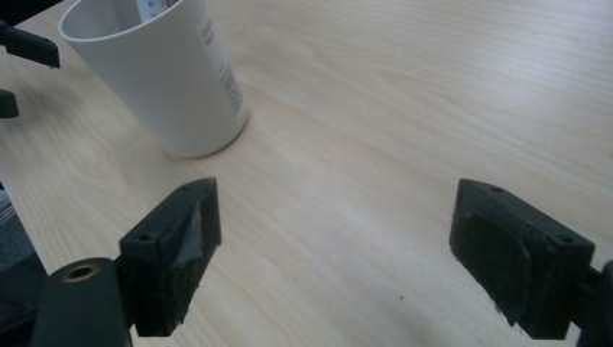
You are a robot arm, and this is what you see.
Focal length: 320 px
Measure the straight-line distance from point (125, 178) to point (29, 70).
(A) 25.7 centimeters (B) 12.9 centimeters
A
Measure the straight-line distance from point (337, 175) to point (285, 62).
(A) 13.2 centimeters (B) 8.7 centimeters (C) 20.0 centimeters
A
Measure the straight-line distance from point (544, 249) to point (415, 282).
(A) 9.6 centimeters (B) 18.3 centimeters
A
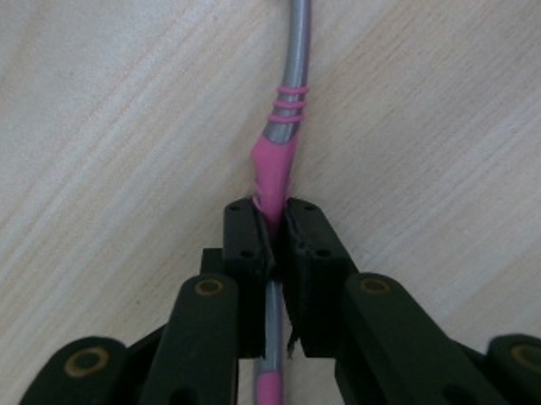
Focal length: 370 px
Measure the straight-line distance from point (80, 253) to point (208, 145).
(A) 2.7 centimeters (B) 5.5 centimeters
B
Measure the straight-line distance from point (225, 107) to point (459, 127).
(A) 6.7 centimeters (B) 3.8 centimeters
A
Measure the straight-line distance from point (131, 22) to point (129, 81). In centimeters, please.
1.5 centimeters
